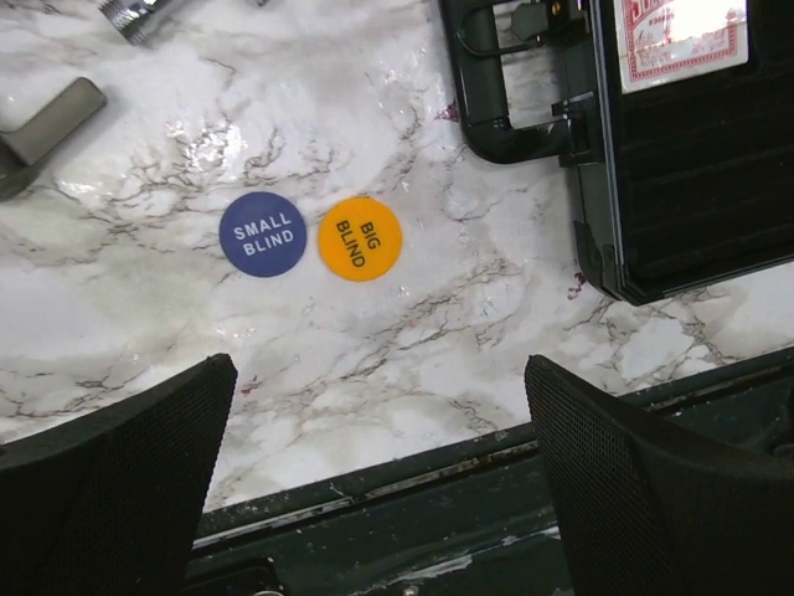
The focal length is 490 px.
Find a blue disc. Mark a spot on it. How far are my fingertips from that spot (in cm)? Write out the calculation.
Where the fingertips would meet: pixel (379, 365), depth ≈ 14.9 cm
Blue disc: pixel (263, 229), depth ≈ 27.1 cm
Forward = object depth - fingertip depth = 27.1 - 14.9 = 12.2 cm
Right of the fingertips ≈ -7.0 cm
Down from the fingertips ≈ -6.1 cm
Total distance = sqrt(forward^2 + right^2 + down^2) = sqrt(12.2^2 + (-7.0)^2 + (-6.1)^2) = 15.3 cm
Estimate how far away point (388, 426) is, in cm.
31.9
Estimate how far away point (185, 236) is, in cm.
26.8
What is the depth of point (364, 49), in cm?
26.2
